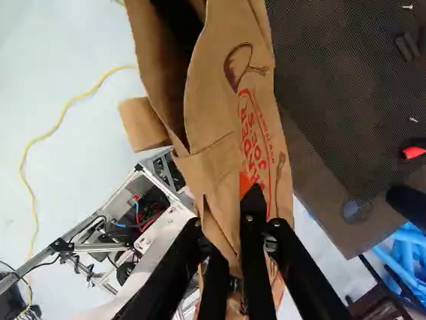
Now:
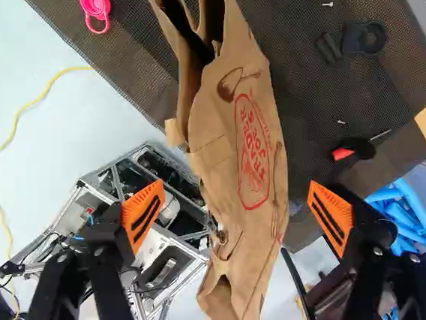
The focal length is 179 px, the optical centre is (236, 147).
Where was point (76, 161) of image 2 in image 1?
[117, 154]
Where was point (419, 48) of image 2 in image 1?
out of view
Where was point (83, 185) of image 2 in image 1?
[141, 169]
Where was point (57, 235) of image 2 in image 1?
[103, 218]
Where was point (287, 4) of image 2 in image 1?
[370, 4]
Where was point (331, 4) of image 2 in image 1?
[410, 6]
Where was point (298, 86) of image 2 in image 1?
[374, 81]
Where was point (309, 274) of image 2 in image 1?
hidden
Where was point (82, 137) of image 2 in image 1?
[126, 132]
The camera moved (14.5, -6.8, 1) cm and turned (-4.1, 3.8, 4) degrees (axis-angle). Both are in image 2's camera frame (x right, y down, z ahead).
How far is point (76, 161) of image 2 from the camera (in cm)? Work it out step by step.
Same point in image 1: (117, 154)
Lens distortion: small
Corrected for the turn = (117, 154) rotated by (4.1, -3.8, -4) degrees = (100, 150)
Shift in x = 100 - 76 = 24 px
Pixels from centre = 100 - 236 = -136 px
Depth = (focal length · move right - pixels from centre · move ahead) / shift = (179 · 14.5 - (-136) · 1) / 24 = (2595.5 - (-136)) / 24 = 2731.5 / 24 = 113.8 cm
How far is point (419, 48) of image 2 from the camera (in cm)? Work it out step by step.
Same point in image 1: out of view, so can't triangulate
Depth by eye ≈ 41.4 cm
